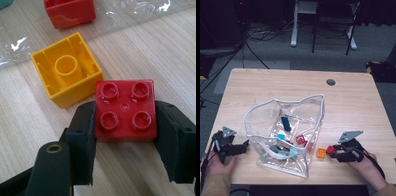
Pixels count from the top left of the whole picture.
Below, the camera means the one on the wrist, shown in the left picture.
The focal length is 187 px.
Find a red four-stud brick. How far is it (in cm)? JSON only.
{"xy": [125, 110], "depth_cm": 8.5}
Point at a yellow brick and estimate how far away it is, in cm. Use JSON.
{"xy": [68, 71], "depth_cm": 11.3}
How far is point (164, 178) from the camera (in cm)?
10.1
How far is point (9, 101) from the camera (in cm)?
12.4
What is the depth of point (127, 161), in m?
0.11
